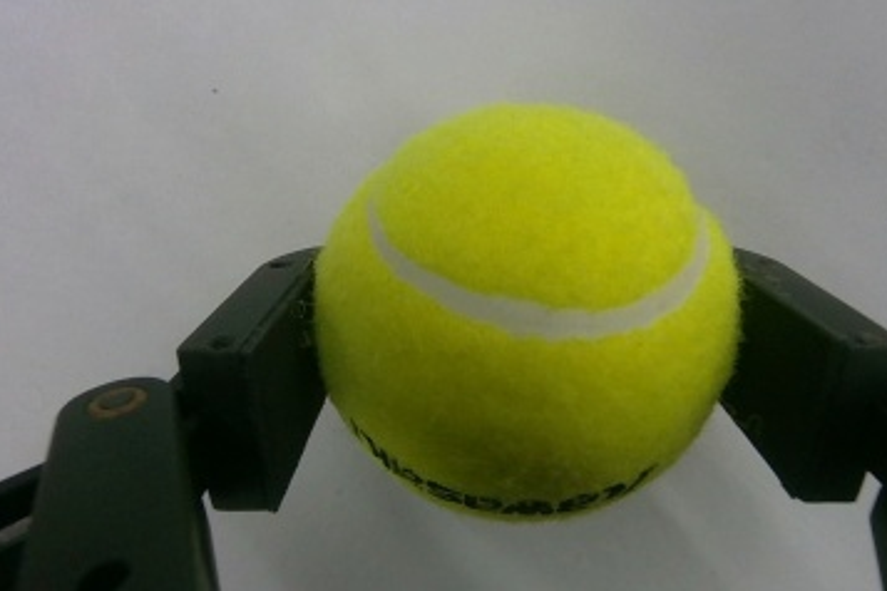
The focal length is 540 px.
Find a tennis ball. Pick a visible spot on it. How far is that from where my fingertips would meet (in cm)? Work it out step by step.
Where the fingertips would meet: pixel (518, 324), depth ~ 11.2 cm
Tennis ball: pixel (525, 274), depth ~ 6.8 cm
Forward = object depth - fingertip depth = 6.8 - 11.2 = -4.4 cm
Right of the fingertips ~ -0.3 cm
Down from the fingertips ~ -0.9 cm
Total distance = sqrt(forward**2 + right**2 + down**2) = sqrt((-4.4)**2 + (-0.3)**2 + (-0.9)**2) = 4.5 cm
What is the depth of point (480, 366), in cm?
6.7
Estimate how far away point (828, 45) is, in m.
0.130
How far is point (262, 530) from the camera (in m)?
0.138
